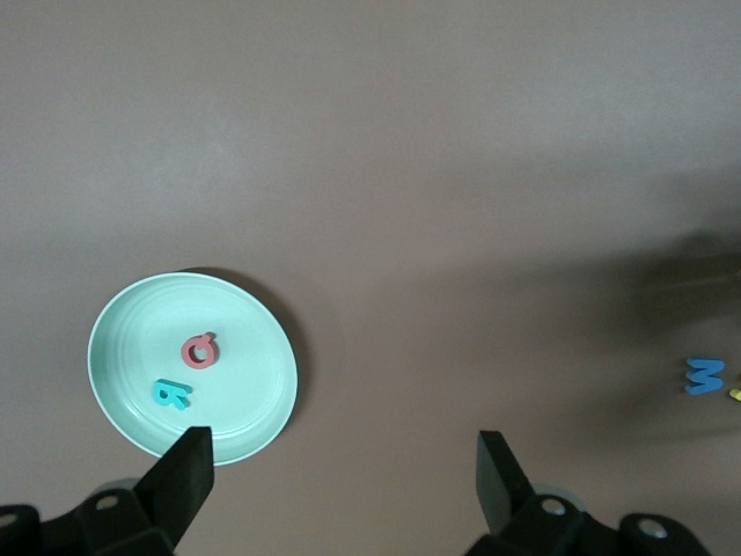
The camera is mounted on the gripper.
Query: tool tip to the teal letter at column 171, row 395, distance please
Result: around 34.3cm
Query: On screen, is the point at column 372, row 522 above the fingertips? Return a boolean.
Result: false
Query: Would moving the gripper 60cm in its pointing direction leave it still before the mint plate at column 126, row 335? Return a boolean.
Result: false
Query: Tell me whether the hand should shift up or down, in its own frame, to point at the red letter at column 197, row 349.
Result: down
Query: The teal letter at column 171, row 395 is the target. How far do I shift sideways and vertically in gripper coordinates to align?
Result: 19.2cm to the left / 7.4cm down
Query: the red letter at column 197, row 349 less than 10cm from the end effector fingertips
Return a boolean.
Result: false
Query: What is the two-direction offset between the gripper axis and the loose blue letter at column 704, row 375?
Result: 33.7cm to the right / 5.4cm down
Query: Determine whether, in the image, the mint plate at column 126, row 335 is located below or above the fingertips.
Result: above
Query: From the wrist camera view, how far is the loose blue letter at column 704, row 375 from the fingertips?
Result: around 43.6cm
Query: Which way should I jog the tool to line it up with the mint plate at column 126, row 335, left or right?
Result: left
